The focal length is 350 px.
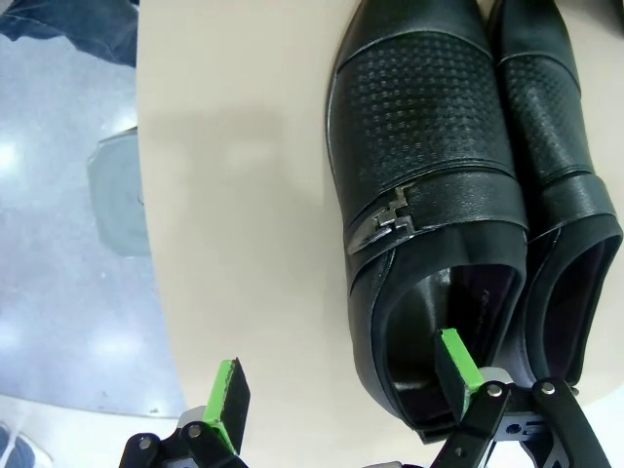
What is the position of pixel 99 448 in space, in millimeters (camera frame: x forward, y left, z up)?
(1321, 1083, -967)

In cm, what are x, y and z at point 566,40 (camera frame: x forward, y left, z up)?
(15.8, -16.2, 13.9)

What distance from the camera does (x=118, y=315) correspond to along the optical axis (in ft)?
3.720

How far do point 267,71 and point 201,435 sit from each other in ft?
0.587

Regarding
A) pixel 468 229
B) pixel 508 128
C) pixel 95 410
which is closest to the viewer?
pixel 468 229

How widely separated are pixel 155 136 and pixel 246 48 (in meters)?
0.072

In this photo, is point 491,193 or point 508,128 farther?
point 508,128

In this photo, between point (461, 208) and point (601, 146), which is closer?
point (461, 208)

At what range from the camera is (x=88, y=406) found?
1.279 m

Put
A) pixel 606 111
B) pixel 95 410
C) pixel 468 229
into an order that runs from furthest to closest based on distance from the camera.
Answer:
pixel 95 410
pixel 606 111
pixel 468 229

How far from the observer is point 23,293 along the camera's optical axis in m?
1.057

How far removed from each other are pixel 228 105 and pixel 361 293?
0.413 feet

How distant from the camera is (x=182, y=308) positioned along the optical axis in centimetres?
22.4

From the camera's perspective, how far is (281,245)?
8.54 inches

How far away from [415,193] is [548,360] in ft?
0.505

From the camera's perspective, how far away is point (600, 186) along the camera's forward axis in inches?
5.62

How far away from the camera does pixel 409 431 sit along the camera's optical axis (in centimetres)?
30.0

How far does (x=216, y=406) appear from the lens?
10.5cm

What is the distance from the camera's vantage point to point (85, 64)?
2.702 ft

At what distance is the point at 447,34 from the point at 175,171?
167 millimetres

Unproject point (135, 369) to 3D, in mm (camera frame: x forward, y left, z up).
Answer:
(1223, 730, -462)

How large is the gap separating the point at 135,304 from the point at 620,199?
1.307 meters

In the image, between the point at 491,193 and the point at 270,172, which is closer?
the point at 491,193
